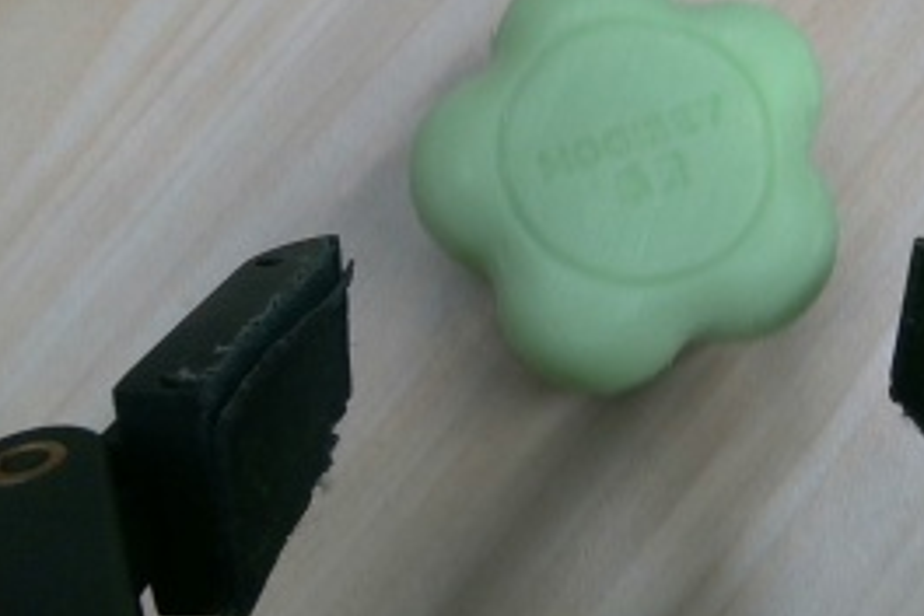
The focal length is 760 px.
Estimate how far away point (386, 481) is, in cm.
13.3
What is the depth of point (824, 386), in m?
0.14
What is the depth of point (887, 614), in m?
0.13
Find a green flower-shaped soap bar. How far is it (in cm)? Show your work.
Location: (621, 190)
Edge pixels: (443, 240), (818, 85)
Size in pixels = sqrt((818 - 443)^2 + (240 - 85)^2) = 406 px
Physical size: about 6.0 cm
Depth = focal length * physical size / size in pixels = 760 * 6.0 / 406 = 11.2 cm
